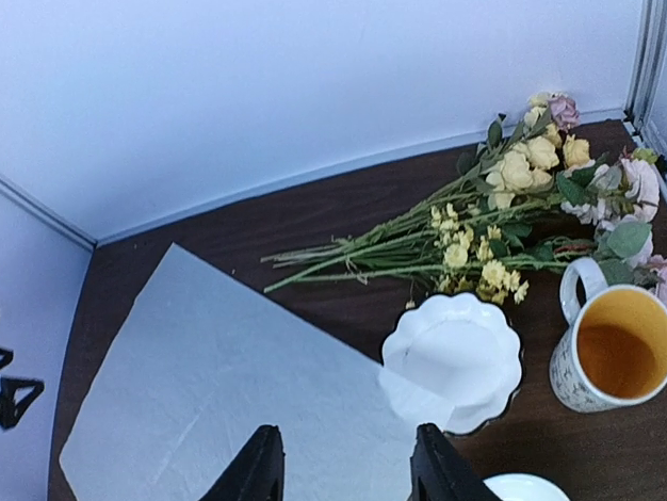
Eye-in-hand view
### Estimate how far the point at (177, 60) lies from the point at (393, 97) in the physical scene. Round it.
approx. 0.29 metres

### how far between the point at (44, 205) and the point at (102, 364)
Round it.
approx. 0.43 metres

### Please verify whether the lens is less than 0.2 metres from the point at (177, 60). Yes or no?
no

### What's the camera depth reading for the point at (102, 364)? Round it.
approx. 0.56 metres

